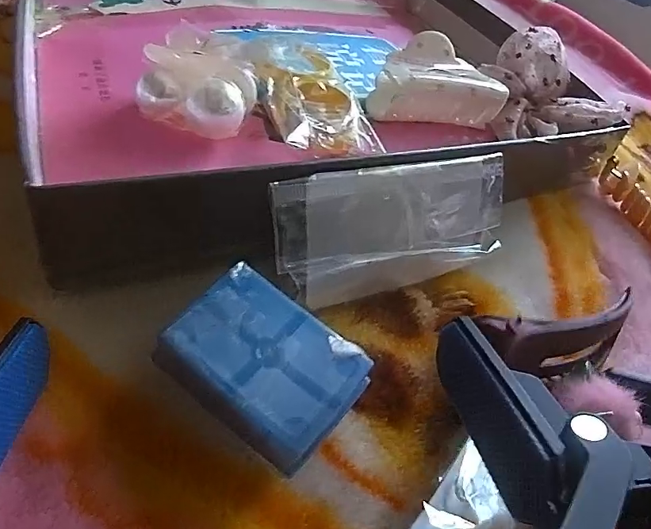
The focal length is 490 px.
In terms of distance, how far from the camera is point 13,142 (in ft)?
0.489

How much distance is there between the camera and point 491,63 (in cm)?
31.4

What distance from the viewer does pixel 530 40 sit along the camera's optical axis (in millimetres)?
260

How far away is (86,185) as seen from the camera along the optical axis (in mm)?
97

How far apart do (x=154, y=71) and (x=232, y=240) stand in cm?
7.9

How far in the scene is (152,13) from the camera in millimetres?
237

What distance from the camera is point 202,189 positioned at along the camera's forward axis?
0.373 feet

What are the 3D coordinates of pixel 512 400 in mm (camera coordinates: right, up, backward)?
(37, -27, -87)

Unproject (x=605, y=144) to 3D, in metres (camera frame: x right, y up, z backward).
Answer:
(0.156, 0.057, -0.230)

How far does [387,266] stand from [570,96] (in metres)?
0.204

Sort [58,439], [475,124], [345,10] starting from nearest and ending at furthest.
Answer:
[58,439], [475,124], [345,10]

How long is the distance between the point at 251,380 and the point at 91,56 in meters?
0.179

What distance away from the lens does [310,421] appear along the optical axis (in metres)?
0.098

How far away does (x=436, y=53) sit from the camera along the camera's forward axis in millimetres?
229

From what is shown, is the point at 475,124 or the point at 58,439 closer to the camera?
the point at 58,439

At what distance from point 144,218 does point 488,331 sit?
0.100m

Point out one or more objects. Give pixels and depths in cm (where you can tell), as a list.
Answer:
- small blue box (266, 377): 10.0 cm
- clear plastic packet (392, 218)
- dark shallow box (162, 210): 11.3 cm

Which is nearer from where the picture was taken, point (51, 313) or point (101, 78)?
point (51, 313)
